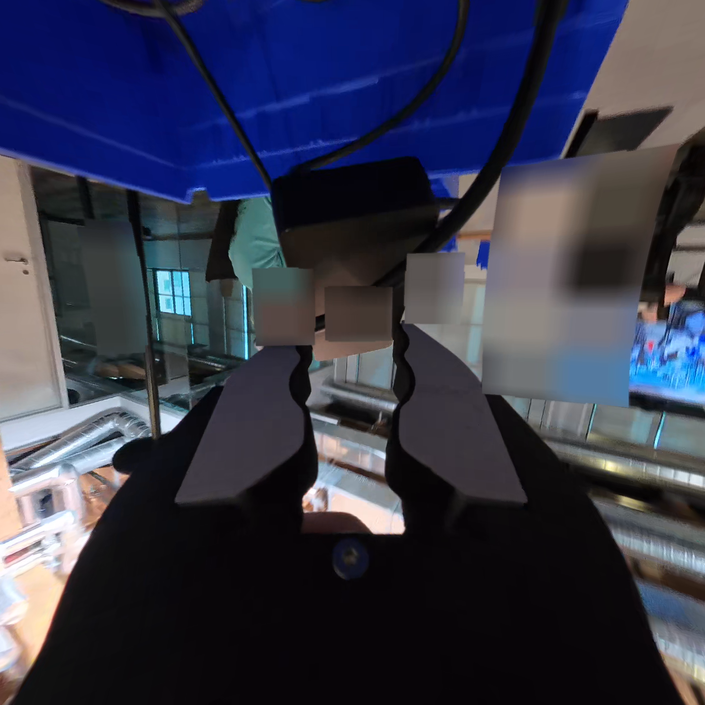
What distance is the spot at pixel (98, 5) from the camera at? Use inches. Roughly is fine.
Approximately 7 in.
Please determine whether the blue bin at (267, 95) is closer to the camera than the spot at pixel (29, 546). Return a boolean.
true
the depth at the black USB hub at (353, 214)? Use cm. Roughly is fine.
9 cm from the camera.
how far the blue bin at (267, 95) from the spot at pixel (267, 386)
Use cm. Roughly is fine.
I get 21 cm.
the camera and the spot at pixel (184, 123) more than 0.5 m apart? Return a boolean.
false
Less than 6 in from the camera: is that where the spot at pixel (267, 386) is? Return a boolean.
true
